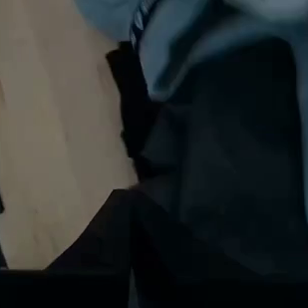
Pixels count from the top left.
Check: the black garment at 227,165 nearer than 4 inches to camera? (Y/N)

N

Guess how far the point at 9,177 is from the lens.

Looks like 11.5 inches.

How much distance separates the camera from the point at 70,237?

11.7 inches or so.

Compare the depth of the point at 203,5 and the point at 0,61. Which is farther?

That would be the point at 0,61.

What's the z-distance of the point at 111,9 from the camera?

It's roughly 8.6 inches from the lens.

Tell me if the point at 21,82 is farther away than the point at 81,247. (Y/N)

Y

Distance from the point at 203,5 to the black garment at 227,165?

About 3.5 inches apart.

